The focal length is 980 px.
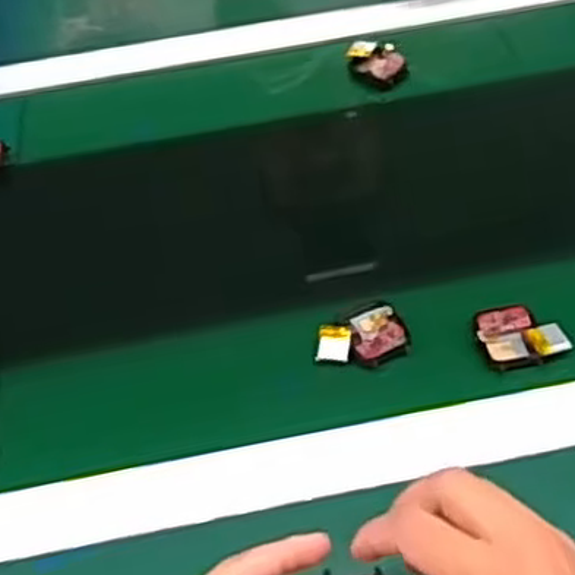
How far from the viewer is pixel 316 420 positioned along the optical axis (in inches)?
23.04

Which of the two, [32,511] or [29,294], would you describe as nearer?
[32,511]

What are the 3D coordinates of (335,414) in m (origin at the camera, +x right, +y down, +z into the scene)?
(0.029, 0.075, 0.584)

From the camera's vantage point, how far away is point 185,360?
605 millimetres

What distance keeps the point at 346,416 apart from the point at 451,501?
0.605ft

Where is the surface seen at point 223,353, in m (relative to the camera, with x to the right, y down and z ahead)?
(-0.039, 0.040, 0.605)

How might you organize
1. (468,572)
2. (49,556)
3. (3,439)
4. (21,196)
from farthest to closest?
(21,196), (3,439), (49,556), (468,572)

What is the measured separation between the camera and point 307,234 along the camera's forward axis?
1.266 meters

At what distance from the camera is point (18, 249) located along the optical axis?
135.4cm

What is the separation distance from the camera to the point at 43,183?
130.6 centimetres

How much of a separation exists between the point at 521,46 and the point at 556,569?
0.527 m

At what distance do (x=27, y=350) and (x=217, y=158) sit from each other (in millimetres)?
393

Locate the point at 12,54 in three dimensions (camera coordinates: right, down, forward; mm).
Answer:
(-242, -205, 862)

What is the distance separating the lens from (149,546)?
20.93 inches

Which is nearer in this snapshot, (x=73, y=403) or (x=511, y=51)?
(x=73, y=403)

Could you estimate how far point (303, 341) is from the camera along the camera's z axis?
600 mm

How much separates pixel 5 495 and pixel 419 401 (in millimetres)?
243

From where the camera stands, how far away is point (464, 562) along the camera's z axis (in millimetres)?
375

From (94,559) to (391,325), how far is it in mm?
214

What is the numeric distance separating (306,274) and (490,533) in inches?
34.81

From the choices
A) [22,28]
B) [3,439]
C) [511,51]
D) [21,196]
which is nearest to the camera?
[3,439]

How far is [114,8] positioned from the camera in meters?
0.909
